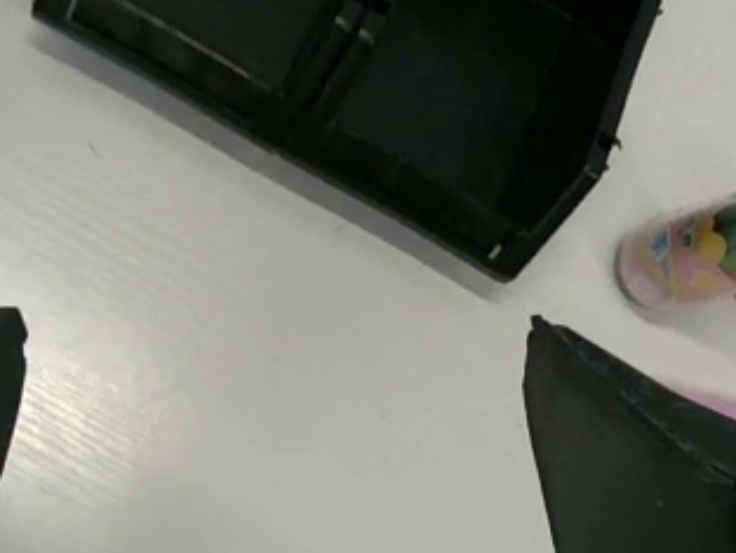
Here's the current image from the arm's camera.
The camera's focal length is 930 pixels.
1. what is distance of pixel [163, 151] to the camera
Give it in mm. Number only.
406
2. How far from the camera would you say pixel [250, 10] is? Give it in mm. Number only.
434
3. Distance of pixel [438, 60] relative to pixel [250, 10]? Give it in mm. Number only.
98
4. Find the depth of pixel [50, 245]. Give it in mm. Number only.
379
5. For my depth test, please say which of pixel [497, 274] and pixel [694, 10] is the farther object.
pixel [694, 10]
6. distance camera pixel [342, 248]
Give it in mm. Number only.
427
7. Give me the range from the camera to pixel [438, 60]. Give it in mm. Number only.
465
